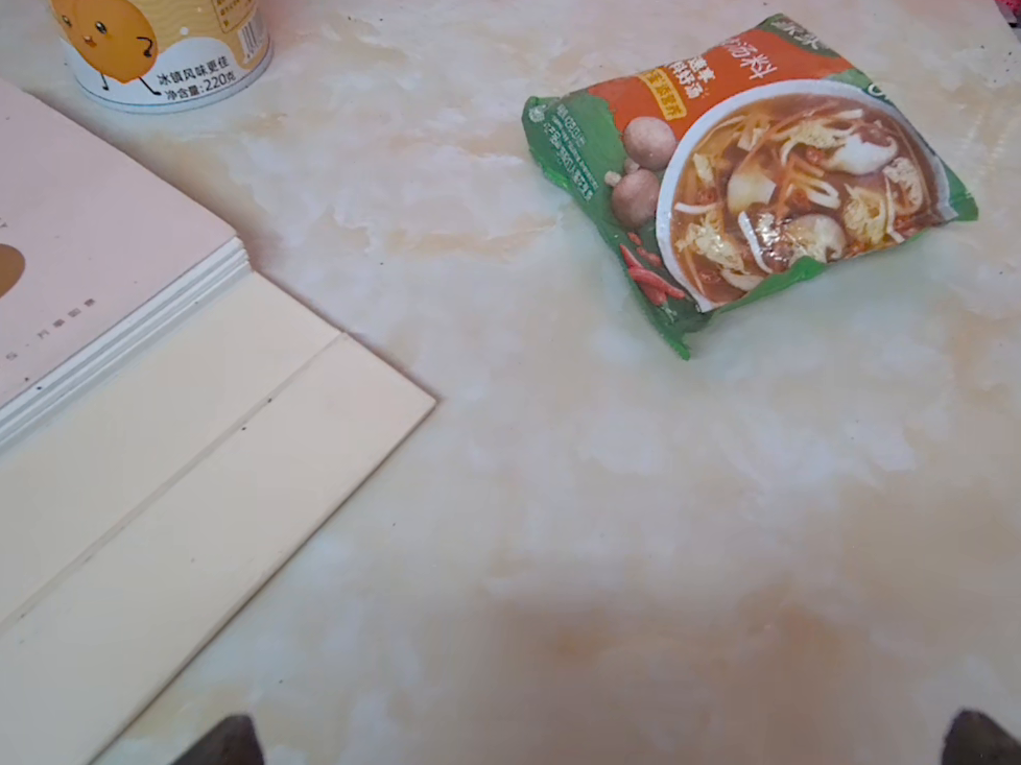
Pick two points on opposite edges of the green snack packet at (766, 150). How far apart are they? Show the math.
Physical span ≈ 10.4 cm
Edge pixels: (601, 231), (883, 94)
Apparent span = √((883 − 601)² + (231 − 94)²) = 314 px
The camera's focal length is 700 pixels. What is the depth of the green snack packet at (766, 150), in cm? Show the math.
Distance = focal length × physical span / apparent span = 700 × 10.4 / 314 = 23.2 cm
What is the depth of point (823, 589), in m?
0.179
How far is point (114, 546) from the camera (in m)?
0.171
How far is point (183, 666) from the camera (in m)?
0.157
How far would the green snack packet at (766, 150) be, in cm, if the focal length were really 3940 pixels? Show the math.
Distance = focal length × physical span / apparent span = 3940 × 10.4 / 314 = 130.5 cm
